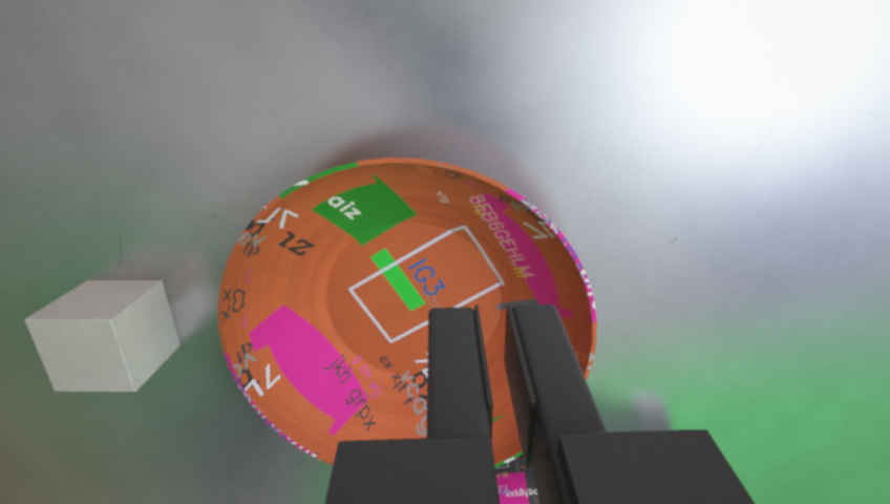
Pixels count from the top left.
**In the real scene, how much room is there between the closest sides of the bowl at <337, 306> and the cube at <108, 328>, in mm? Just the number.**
40

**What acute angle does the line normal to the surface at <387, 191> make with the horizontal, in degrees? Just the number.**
48

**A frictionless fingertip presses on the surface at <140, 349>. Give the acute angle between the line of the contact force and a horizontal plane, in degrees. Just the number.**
0

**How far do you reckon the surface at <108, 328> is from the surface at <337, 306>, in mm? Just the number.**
83

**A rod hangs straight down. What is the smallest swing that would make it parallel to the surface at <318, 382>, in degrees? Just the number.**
50

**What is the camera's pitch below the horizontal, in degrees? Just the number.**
67

